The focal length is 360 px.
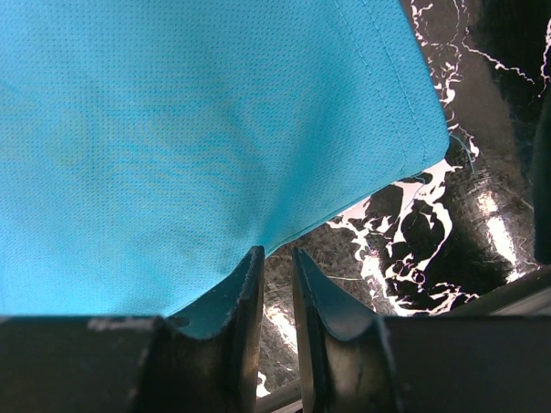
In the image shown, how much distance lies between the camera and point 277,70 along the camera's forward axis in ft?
0.417

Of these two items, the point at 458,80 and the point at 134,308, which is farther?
the point at 134,308

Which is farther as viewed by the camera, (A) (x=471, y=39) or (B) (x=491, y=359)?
(A) (x=471, y=39)

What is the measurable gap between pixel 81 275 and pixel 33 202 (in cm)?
3.7

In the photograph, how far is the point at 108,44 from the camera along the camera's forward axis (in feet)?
0.391

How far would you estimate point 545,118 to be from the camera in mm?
147

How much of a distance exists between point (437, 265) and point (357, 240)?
4.7cm

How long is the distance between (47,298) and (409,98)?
17.6 centimetres

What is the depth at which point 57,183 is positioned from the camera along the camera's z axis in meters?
0.139

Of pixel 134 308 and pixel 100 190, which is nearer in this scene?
pixel 100 190

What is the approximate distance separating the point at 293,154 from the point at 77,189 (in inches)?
3.37

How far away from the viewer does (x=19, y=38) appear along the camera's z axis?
0.384 ft

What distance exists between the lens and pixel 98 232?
0.149 metres

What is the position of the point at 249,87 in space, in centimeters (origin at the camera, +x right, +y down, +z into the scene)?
(-0.9, -4.3, 12.9)

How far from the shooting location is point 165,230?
0.492 ft

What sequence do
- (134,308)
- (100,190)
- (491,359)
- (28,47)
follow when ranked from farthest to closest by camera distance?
(134,308)
(100,190)
(28,47)
(491,359)

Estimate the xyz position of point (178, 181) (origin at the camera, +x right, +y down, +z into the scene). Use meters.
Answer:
(-0.038, -0.010, 0.141)

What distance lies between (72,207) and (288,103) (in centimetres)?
9.5

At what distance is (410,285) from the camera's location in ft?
0.600

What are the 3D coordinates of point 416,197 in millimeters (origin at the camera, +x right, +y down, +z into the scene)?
(63, -4, 159)

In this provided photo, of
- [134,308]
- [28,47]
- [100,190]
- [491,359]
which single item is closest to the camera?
[491,359]

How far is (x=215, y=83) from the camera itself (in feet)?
0.416

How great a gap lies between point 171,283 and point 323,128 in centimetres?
9.6
